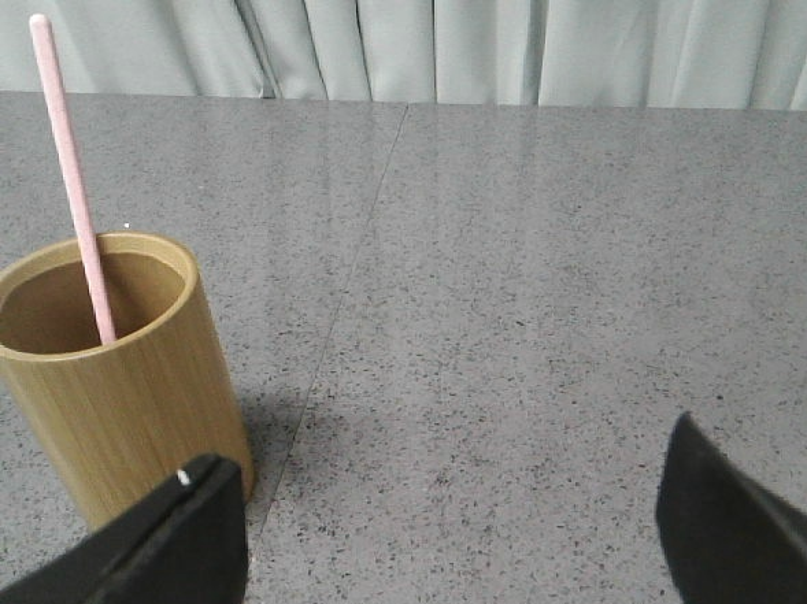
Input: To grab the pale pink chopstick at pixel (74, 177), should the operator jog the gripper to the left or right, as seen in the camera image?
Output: Left.
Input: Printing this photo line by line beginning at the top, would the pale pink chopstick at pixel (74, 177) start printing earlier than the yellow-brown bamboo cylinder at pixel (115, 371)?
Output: Yes.
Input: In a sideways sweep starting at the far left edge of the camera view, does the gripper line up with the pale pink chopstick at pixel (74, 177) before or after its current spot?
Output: Before.
